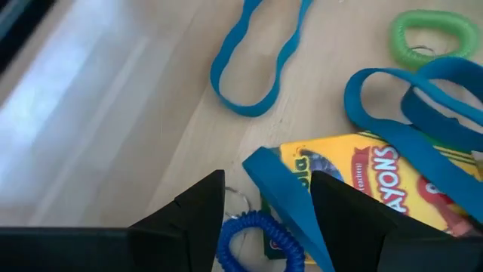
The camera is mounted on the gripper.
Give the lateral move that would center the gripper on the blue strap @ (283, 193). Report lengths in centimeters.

Close to 1.1 cm right.

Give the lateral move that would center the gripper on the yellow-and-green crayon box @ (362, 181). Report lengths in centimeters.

Close to 5.7 cm right.

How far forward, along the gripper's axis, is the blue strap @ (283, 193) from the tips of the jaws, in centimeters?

About 1.8 cm, forward only.

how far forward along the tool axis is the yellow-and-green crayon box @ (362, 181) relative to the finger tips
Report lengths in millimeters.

Approximately 25 mm.

